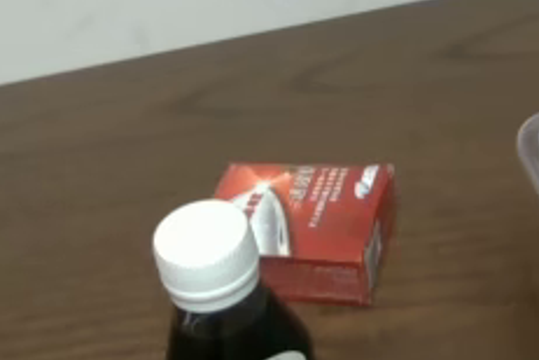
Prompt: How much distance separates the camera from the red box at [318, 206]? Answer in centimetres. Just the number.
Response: 35.1

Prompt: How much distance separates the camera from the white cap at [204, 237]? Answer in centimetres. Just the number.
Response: 22.2

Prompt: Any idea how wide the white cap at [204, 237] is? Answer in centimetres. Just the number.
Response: 2.7

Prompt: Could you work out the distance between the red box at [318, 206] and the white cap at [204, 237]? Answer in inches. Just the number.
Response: 5.3

